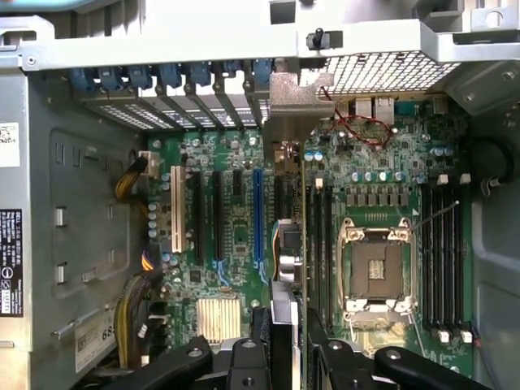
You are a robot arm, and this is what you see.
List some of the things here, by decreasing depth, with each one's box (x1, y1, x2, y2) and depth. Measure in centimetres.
black memory slot: [192, 171, 206, 266]; 32.6 cm
black memory slot: [212, 171, 223, 260]; 31.9 cm
blue expansion slot: [253, 169, 265, 271]; 31.8 cm
black memory slot: [305, 186, 318, 309]; 31.7 cm
black memory slot: [313, 192, 324, 321]; 31.6 cm
black memory slot: [274, 176, 284, 221]; 31.5 cm
black memory slot: [323, 187, 333, 334]; 31.4 cm
CPU socket: [342, 218, 417, 322]; 31.4 cm
green motherboard: [148, 102, 473, 376]; 31.2 cm
black memory slot: [421, 186, 433, 328]; 30.8 cm
black memory slot: [431, 188, 444, 327]; 30.7 cm
black memory slot: [453, 187, 464, 326]; 30.6 cm
black memory slot: [441, 186, 454, 329]; 30.5 cm
red wire: [321, 87, 394, 147]; 30.5 cm
black yellow cable bundle: [141, 249, 154, 271]; 29.5 cm
black yellow cable bundle: [115, 156, 148, 216]; 26.5 cm
black yellow cable bundle: [115, 271, 161, 370]; 25.2 cm

